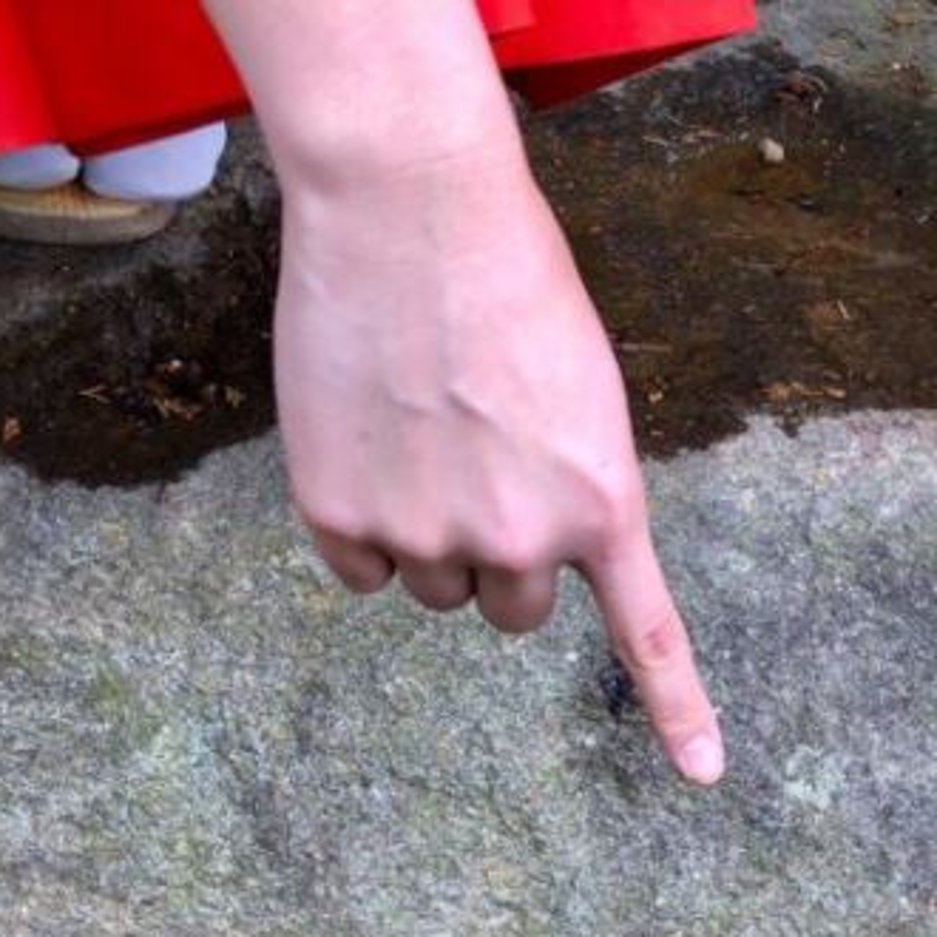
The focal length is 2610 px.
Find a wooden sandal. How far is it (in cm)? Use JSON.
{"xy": [49, 211], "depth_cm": 153.5}
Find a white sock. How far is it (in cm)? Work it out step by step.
Position in the image: (160, 166)
Opposite edges: (86, 183), (222, 151)
Apparent size = √((222 - 86)² + (183 - 151)²) = 140 px
Real size ≈ 8.2 cm
Depth = focal length × real size / apparent size = 2610 × 8.2 / 140 = 152.9 cm
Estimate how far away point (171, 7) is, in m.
1.256
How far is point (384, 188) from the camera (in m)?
1.068
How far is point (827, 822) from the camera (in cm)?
147.2
